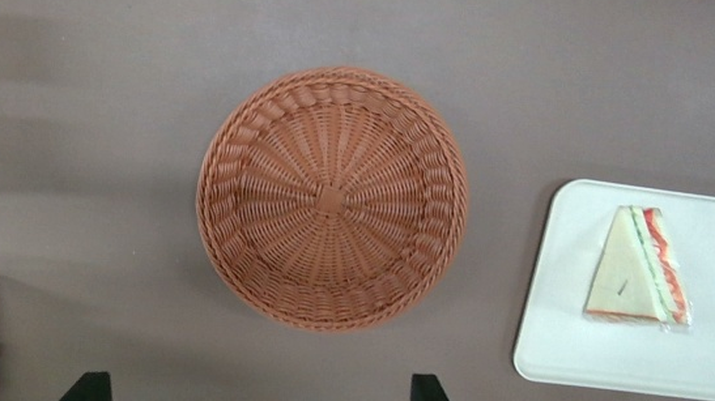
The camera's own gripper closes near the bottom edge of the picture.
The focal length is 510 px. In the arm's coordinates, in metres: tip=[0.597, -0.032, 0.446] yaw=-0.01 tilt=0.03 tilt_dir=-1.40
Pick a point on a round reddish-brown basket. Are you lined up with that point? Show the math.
Round reddish-brown basket: pixel (332, 187)
Spot straight below the gripper: (288, 191)
Error right in the picture ≈ 0.052 m
Error up in the picture ≈ 0.005 m
Picture right, in the arm's axes = (cos(yaw), sin(yaw)) = (cos(-0.01), sin(-0.01)) = (1.000, -0.010)
Picture up, in the arm's axes = (-sin(yaw), cos(yaw)) = (0.010, 1.000)
Move = error right × picture right + error up × picture up = 0.052 × (1.000, -0.010) + 0.005 × (0.010, 1.000) = (0.052, 0.004) m
Goal = tip + move = (0.597, -0.032) + (0.052, 0.004) = (0.649, -0.028) m
Length of the move = √(0.052² + 0.004²) = 0.052 m
Lined up (within 0.02 m)? 0.052 ≥ 0.02, so no
